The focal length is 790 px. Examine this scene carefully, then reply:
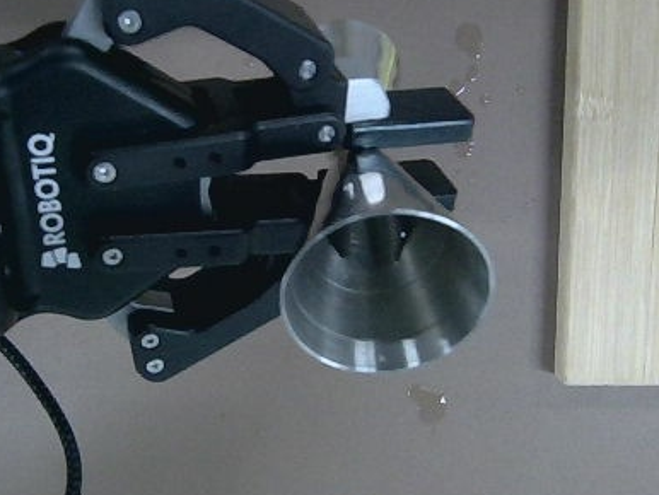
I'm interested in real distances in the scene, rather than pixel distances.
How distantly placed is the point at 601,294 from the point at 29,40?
0.32 meters

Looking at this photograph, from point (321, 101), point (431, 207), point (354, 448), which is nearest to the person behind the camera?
point (431, 207)

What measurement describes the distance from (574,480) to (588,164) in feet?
0.58

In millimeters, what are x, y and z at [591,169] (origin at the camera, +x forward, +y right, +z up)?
(405, 129, 38)

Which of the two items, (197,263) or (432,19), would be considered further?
(432,19)

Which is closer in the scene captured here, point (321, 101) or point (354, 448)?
point (321, 101)

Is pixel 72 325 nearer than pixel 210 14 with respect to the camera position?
No

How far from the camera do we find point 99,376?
439 millimetres

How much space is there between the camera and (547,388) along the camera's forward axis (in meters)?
0.44

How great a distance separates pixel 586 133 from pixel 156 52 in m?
0.22

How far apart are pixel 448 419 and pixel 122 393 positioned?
0.18 meters

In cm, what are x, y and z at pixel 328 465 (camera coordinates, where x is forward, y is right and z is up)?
(44.9, -0.1, -12.4)

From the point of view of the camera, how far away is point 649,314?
0.42 metres

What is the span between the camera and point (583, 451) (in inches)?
17.66

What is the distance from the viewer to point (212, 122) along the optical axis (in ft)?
0.63

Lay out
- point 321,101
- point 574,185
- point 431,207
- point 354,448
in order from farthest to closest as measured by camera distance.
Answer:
1. point 354,448
2. point 574,185
3. point 321,101
4. point 431,207

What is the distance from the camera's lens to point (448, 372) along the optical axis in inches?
17.34

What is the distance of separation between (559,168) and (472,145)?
0.151 feet

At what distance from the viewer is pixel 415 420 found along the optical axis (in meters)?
0.45

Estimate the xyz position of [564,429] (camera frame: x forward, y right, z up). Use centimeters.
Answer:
(44.6, 12.8, -10.0)

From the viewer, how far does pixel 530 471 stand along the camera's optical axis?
450 millimetres

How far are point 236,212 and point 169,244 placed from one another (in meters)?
0.02

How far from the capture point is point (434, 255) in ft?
0.65
